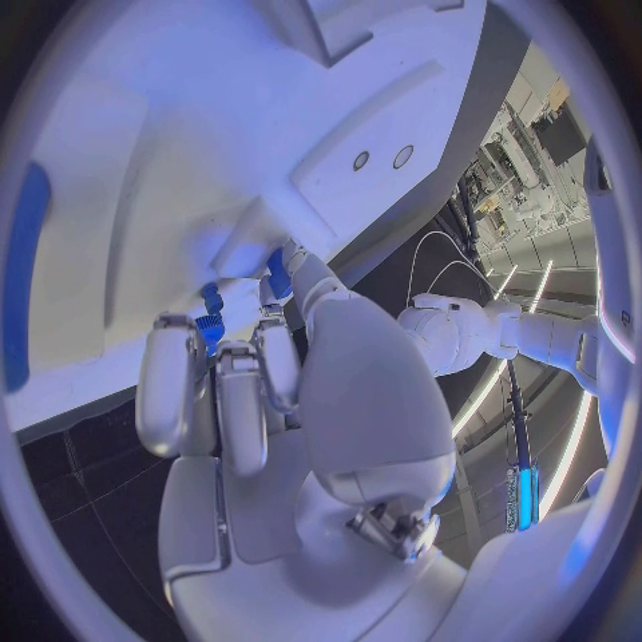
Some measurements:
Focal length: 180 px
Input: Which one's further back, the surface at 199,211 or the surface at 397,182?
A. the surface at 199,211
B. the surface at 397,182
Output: B. the surface at 397,182
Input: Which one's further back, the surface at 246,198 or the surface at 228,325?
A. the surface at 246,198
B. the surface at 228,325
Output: B. the surface at 228,325
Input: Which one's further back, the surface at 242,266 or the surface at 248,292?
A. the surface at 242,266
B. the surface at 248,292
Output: B. the surface at 248,292
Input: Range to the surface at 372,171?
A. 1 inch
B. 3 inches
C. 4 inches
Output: C. 4 inches
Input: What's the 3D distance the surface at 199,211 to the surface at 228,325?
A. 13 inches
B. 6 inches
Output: B. 6 inches
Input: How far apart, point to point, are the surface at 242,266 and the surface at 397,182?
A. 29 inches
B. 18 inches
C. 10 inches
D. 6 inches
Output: D. 6 inches
